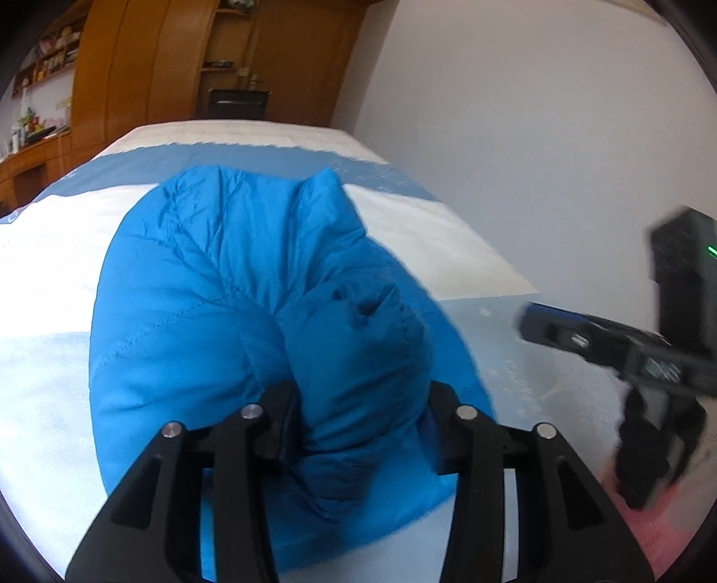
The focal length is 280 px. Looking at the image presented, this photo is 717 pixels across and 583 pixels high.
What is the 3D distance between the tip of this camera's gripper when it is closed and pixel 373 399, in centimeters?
4.5

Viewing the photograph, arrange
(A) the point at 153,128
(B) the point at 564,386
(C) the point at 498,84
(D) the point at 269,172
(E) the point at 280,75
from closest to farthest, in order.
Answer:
(B) the point at 564,386 < (D) the point at 269,172 < (A) the point at 153,128 < (C) the point at 498,84 < (E) the point at 280,75

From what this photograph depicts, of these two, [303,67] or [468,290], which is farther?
[303,67]

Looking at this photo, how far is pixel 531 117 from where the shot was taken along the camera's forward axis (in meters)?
0.78

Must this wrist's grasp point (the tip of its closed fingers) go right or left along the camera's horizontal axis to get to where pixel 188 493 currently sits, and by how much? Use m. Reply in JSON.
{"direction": "left", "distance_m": 0.047}

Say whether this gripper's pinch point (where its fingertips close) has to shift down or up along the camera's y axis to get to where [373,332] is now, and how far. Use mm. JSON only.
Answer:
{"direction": "up", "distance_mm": 22}

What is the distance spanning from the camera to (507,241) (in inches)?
39.90

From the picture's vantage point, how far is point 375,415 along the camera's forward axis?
0.278 feet

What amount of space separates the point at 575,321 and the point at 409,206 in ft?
1.63

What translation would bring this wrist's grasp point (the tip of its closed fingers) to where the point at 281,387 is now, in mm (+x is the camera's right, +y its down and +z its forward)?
(-28, -1, -38)

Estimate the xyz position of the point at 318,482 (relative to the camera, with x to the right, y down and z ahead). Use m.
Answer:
(-0.014, 0.066, 0.078)

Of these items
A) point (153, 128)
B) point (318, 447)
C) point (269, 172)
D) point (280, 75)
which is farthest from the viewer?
point (280, 75)

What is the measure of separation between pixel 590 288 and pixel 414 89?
57.31 inches

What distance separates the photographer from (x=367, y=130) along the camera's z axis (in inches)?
71.19

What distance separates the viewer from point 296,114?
2125mm

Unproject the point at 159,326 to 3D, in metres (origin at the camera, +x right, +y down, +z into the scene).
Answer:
(-0.111, 0.018, 0.121)

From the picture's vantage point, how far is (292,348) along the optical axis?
0.10 m

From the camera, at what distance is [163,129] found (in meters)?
0.67

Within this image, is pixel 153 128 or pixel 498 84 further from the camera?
pixel 498 84

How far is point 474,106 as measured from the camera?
39.36 inches

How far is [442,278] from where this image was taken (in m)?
0.38

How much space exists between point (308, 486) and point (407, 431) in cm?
4.1

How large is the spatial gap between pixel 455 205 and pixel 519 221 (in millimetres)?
370

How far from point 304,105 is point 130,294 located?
267.2 centimetres

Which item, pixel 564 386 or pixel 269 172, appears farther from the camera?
pixel 269 172

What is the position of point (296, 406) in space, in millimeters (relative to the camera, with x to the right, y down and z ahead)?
(-22, 39, 87)

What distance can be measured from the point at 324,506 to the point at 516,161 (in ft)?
4.04
